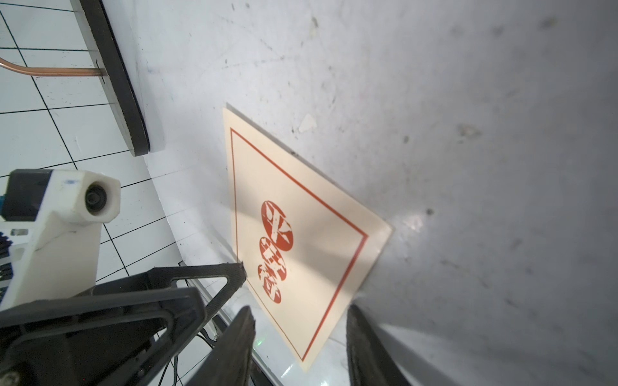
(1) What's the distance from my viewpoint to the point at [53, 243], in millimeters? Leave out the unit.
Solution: 128
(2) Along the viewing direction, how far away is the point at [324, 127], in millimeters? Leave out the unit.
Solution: 70
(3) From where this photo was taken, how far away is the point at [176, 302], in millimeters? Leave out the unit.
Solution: 100
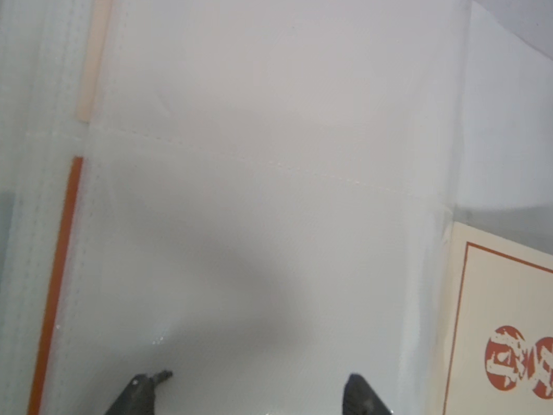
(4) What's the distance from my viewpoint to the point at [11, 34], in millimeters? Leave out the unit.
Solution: 87
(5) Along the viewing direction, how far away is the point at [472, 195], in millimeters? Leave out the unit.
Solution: 189
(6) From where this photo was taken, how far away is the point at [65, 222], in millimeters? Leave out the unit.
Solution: 96
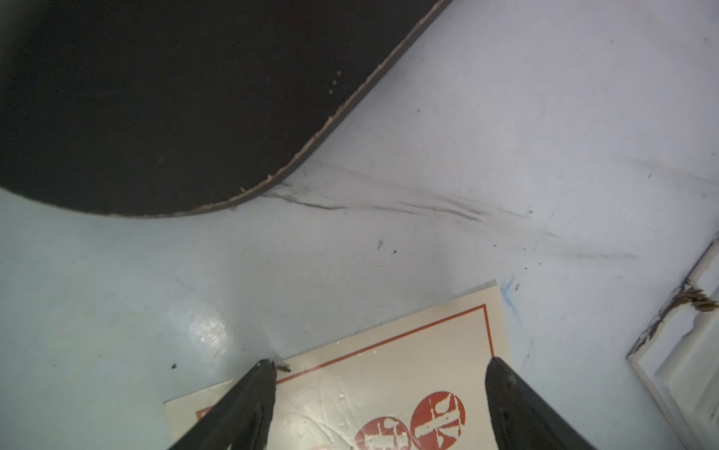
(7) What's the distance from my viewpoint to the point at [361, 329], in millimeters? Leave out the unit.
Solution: 103
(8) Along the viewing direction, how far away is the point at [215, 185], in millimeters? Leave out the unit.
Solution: 78
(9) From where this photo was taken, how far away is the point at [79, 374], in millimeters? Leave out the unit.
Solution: 81
